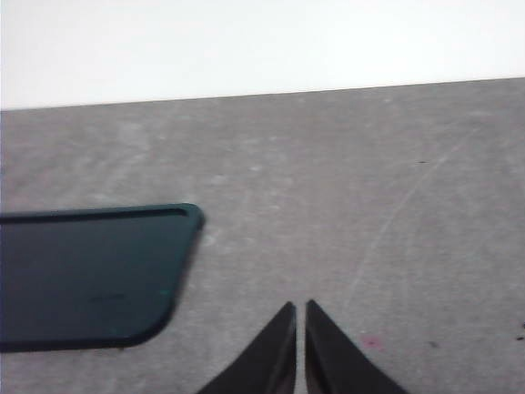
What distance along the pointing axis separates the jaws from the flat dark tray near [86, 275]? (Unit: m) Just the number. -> 0.181
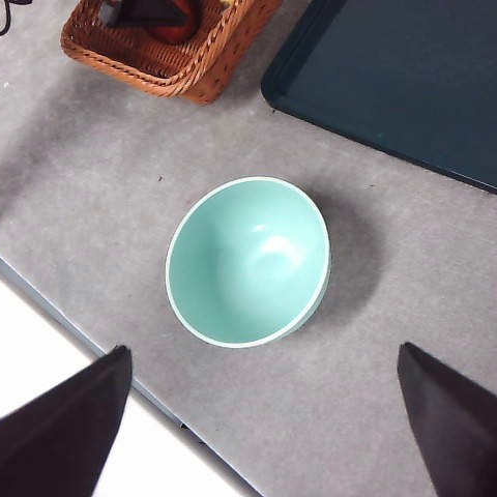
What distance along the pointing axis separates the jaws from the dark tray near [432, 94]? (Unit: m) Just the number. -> 0.271
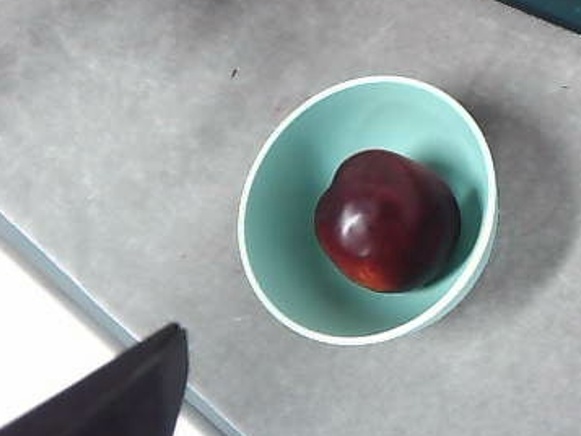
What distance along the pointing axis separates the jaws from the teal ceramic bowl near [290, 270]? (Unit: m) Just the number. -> 0.191
